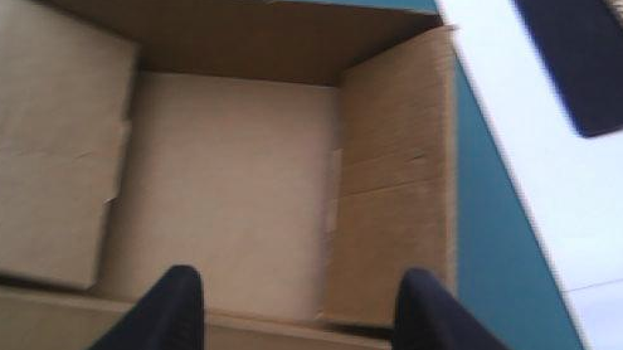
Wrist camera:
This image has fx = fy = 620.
1. If I wanted my jaws lined up with the box seen at column 232, row 189, how far would I slide sideways?
left by 5 cm
2. if the hand moves 44 cm straight ahead, does it still fall short of the box seen at column 232, row 189
no
